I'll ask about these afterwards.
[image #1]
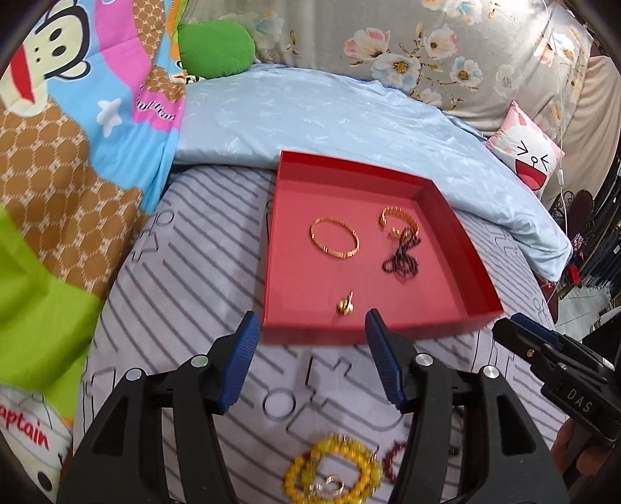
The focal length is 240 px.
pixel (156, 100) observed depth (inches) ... 12.4
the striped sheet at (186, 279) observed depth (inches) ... 8.0
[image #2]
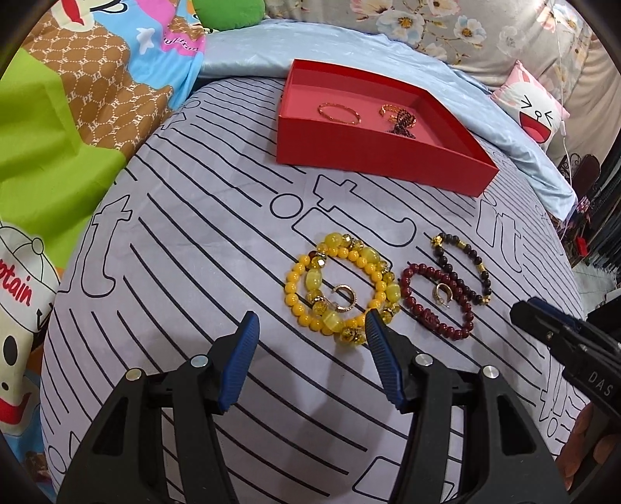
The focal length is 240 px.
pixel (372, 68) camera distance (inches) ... 14.6
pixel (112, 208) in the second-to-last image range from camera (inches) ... 8.1
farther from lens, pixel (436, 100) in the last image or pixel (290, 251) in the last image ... pixel (436, 100) in the last image
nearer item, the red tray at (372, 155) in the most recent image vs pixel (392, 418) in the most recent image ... pixel (392, 418) in the most recent image
